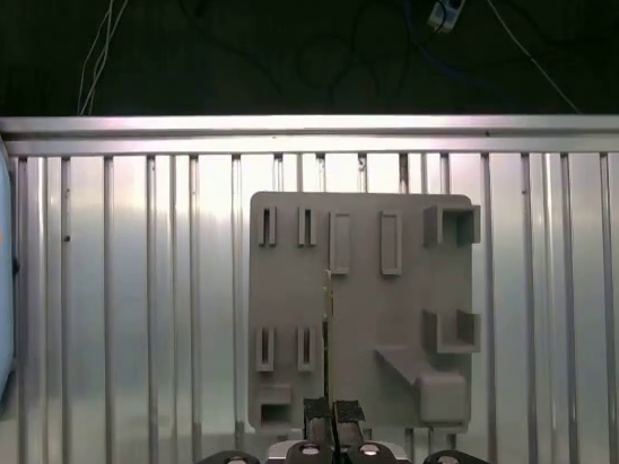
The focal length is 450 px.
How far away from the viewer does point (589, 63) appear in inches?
52.48

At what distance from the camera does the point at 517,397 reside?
0.42m

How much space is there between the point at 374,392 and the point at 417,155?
227mm

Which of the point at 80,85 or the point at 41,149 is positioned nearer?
the point at 41,149

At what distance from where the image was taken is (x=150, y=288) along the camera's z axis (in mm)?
411

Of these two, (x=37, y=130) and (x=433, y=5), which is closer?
(x=37, y=130)

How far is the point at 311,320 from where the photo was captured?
40.9 centimetres

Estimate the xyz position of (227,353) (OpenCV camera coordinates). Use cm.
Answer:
(-7.6, 11.4, 41.1)

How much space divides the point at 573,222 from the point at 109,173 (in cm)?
44.8

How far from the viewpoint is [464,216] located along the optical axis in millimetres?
404

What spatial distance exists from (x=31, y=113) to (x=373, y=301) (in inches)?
49.16

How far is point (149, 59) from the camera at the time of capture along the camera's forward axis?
1.27 metres

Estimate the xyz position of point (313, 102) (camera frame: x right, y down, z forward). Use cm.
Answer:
(1.1, -36.6, 127.8)

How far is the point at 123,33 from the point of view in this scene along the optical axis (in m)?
1.27

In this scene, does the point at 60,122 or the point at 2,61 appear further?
the point at 2,61

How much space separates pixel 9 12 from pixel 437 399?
1551 millimetres

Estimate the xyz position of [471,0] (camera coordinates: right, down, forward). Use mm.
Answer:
(470, -672, 1320)

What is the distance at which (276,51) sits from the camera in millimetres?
1280

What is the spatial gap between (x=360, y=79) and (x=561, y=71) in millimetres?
596

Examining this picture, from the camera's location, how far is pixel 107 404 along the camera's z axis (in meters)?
0.40

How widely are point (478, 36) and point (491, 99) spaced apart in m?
0.19
